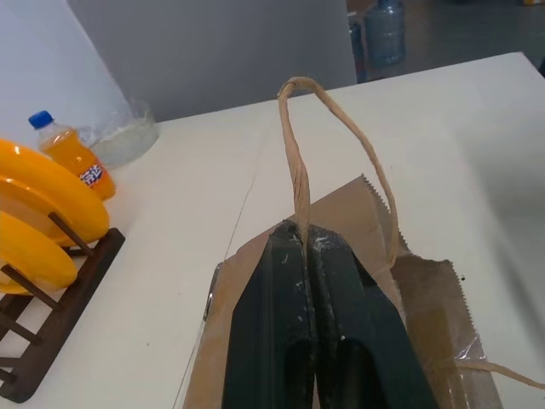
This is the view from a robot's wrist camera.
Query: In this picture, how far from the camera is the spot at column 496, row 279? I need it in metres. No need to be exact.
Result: I'd say 0.27 metres.
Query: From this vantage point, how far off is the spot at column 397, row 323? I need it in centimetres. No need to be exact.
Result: The depth is 6 centimetres.
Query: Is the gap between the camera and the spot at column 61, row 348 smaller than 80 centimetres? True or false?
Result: True
